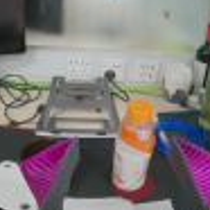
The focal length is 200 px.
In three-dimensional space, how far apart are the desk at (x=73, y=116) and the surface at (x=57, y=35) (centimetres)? About 27.2 cm.
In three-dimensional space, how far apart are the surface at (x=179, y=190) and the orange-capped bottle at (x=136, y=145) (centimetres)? About 18.1 cm.
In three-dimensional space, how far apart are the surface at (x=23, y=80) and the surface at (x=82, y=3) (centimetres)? About 33.6 cm.
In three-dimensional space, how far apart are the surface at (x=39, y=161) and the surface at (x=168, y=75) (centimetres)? About 55.1 cm.
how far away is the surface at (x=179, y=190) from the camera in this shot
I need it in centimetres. About 36.9 cm.
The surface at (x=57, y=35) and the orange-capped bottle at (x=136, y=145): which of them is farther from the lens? The surface at (x=57, y=35).
